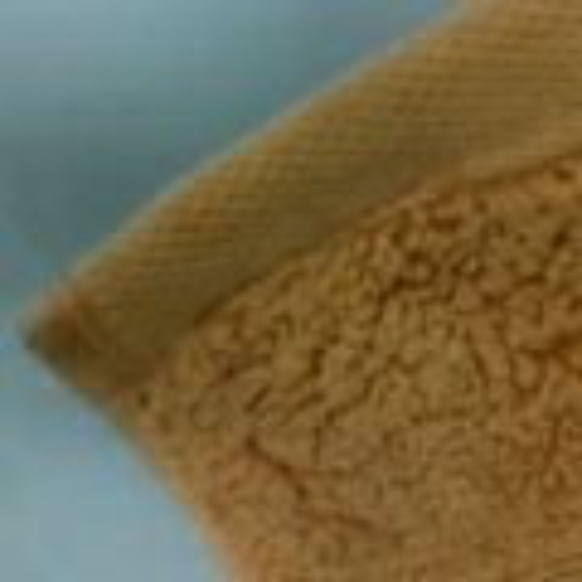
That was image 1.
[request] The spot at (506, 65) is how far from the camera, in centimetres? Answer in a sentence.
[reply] The spot at (506, 65) sits about 6.8 centimetres away.
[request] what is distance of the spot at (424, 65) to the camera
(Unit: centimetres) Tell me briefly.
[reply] Looks like 6.7 centimetres.
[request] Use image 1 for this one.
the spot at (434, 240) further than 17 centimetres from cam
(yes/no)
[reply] no
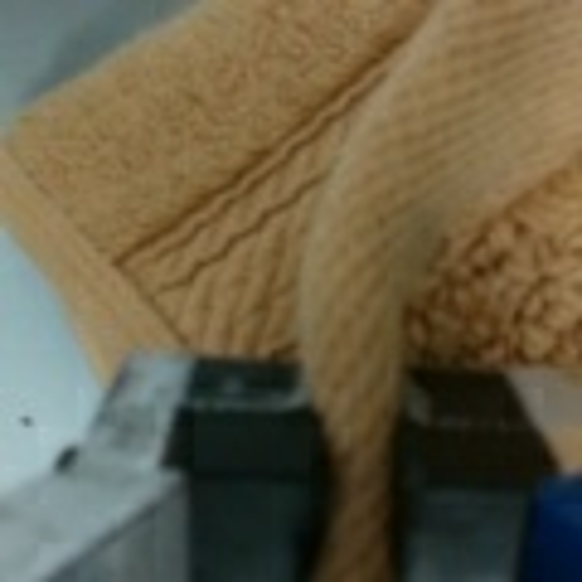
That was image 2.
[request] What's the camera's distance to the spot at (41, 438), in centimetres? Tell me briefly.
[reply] 20.0 centimetres from the camera.
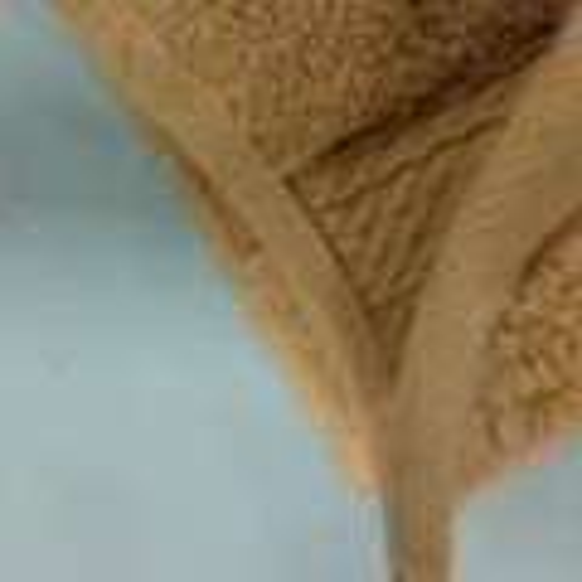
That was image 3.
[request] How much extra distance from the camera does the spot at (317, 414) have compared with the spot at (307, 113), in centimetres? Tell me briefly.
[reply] Approximately 3.4 centimetres.
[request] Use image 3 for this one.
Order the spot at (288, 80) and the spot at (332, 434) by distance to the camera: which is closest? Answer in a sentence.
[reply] It's the spot at (288, 80).
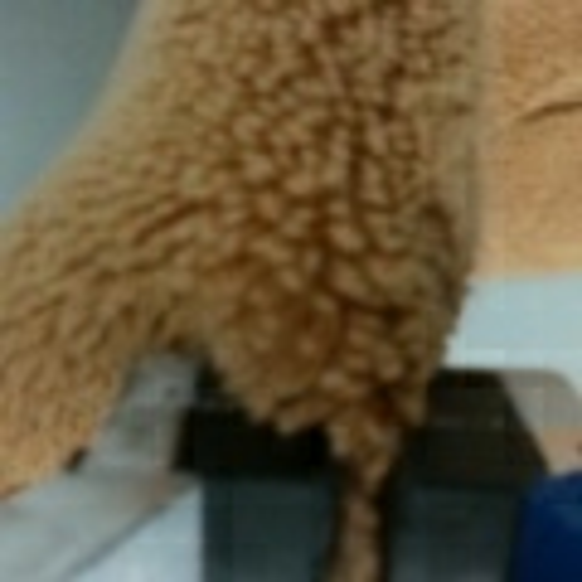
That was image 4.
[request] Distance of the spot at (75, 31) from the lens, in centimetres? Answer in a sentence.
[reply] I'd estimate 17.3 centimetres.
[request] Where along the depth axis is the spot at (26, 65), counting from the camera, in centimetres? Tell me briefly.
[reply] Around 17.7 centimetres.
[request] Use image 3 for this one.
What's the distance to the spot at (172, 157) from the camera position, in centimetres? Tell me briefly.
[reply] 10.6 centimetres from the camera.
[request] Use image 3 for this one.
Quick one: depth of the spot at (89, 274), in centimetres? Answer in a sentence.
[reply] The depth is 11.5 centimetres.
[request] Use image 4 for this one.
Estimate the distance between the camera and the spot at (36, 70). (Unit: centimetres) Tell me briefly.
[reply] Roughly 17.7 centimetres from the viewpoint.
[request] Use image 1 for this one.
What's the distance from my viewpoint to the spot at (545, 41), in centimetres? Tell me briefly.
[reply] 6.8 centimetres from the camera.
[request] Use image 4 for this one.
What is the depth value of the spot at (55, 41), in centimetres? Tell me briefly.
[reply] 17.5 centimetres.
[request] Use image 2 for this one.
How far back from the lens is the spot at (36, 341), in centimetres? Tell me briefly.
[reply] About 18.4 centimetres from the camera.
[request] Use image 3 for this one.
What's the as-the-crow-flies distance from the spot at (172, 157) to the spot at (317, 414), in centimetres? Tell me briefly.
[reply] Straight line: 4.8 centimetres.
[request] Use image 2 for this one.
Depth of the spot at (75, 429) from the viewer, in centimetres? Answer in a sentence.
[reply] Its depth is about 20.1 centimetres.
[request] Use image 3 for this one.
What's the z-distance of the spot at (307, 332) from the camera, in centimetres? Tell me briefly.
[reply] Somewhere near 11.4 centimetres.
